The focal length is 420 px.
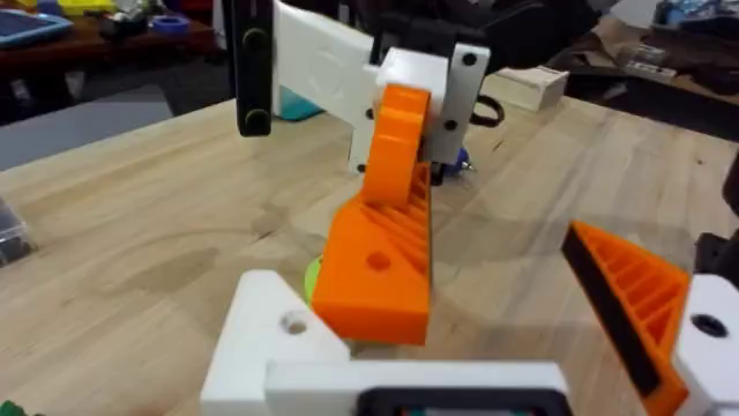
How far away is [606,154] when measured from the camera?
65.6 centimetres

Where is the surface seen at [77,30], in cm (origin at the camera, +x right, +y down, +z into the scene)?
(-75.5, -47.6, 110.1)

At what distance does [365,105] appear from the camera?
0.27m

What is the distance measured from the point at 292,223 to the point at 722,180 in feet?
2.05

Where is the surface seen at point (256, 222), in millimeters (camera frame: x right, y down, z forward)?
(-117, 11, 449)

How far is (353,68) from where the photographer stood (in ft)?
0.87

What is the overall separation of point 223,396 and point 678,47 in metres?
1.70

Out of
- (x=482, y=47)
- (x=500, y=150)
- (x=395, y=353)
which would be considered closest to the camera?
(x=482, y=47)

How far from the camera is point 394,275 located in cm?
14.1

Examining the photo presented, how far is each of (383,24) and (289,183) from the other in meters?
0.30

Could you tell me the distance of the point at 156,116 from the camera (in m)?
1.08

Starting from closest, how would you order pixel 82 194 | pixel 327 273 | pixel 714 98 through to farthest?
pixel 327 273 → pixel 82 194 → pixel 714 98

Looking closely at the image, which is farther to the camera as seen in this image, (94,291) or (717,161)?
(717,161)

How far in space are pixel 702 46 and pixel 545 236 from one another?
1.35 m

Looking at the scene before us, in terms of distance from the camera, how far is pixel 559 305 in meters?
0.39

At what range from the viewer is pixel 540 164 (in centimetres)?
60.9

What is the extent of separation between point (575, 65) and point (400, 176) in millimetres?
1248

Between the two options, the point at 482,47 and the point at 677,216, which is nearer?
the point at 482,47

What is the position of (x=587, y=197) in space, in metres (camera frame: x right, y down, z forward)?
(0.288, -0.020, 0.548)

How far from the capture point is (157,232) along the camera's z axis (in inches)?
16.62

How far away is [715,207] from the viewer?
553mm

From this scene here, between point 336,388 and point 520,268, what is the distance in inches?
14.55

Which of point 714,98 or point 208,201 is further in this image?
point 714,98
